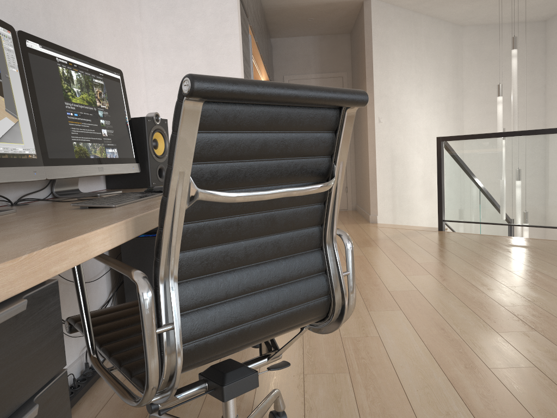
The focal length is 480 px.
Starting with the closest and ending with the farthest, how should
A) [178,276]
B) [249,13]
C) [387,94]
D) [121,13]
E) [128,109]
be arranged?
[178,276] → [128,109] → [121,13] → [249,13] → [387,94]

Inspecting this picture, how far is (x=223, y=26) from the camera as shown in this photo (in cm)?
294

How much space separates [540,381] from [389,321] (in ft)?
2.64

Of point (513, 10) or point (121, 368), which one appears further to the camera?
point (513, 10)

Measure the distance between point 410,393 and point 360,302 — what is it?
110 cm

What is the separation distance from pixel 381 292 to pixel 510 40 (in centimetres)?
594

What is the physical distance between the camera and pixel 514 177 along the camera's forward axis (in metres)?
4.58

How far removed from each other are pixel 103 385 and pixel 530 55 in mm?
7588

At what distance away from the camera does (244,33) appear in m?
3.30

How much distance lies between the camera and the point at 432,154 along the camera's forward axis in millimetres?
6815

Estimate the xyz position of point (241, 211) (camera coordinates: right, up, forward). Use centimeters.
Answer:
(-7, -1, 98)

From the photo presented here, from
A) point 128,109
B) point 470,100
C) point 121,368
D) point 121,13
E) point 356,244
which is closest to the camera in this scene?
point 121,368

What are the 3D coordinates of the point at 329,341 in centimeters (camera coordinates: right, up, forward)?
(24, -61, 224)

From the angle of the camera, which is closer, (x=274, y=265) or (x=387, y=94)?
(x=274, y=265)

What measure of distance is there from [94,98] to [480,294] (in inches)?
91.7

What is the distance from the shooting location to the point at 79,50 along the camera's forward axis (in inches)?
82.5

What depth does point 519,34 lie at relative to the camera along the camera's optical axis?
7220 millimetres

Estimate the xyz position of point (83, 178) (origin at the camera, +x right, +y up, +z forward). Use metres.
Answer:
(-0.84, 0.13, 2.07)

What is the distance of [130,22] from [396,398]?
2407 millimetres

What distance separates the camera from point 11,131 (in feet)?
4.34

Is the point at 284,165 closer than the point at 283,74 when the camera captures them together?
Yes

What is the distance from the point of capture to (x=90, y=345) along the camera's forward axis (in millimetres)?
1071

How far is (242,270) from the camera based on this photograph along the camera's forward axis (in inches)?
40.2
